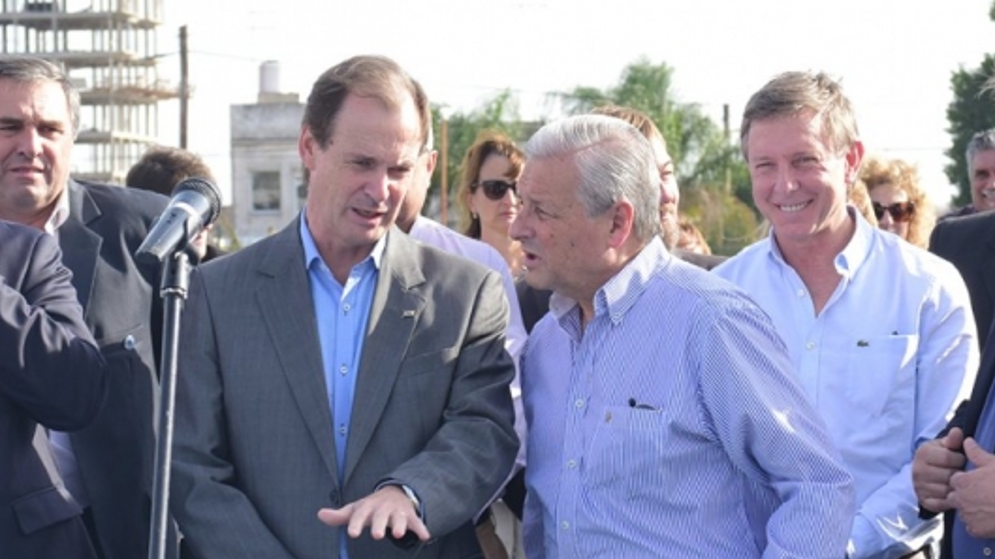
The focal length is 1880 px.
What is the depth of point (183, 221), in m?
4.02
